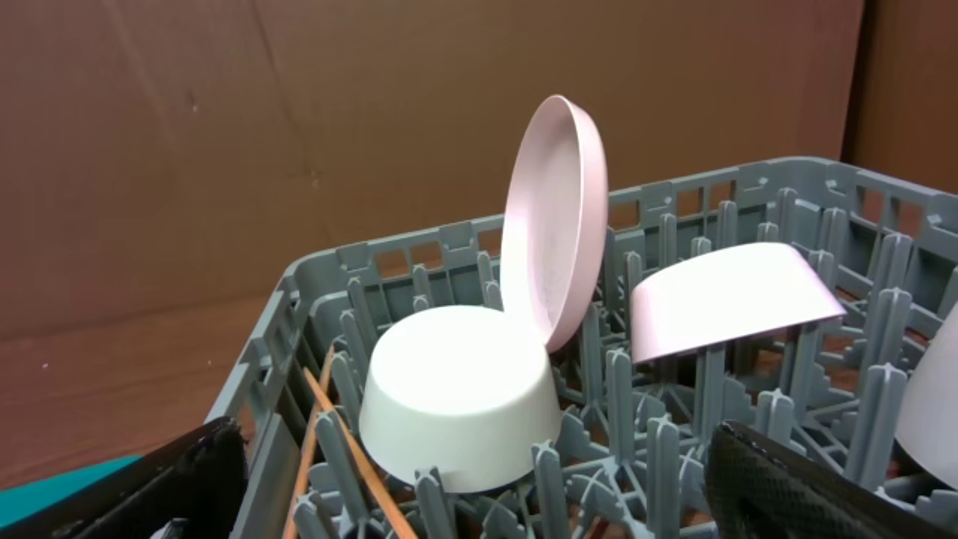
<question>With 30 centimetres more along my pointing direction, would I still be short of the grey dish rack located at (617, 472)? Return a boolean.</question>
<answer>False</answer>
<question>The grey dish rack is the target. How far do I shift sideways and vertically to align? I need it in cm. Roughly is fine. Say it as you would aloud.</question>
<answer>Right: eight centimetres, down: fifteen centimetres</answer>
